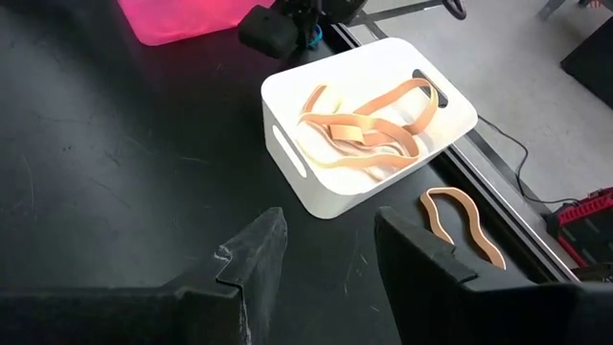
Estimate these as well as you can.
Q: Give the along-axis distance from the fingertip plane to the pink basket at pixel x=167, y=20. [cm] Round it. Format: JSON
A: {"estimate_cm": 35}
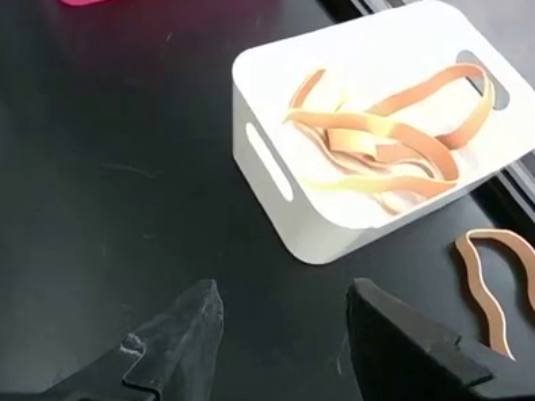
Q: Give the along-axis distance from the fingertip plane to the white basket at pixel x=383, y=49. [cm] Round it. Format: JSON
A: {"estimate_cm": 27}
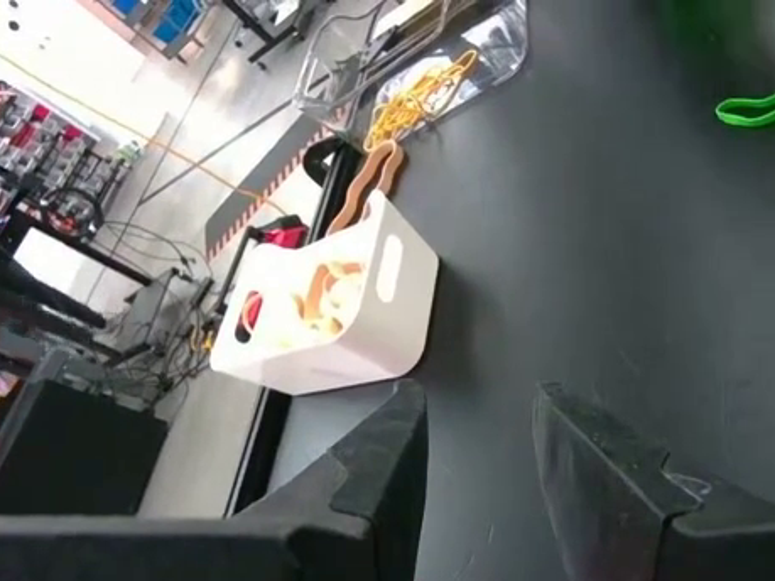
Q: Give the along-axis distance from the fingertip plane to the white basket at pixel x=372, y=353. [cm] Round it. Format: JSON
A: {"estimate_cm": 28}
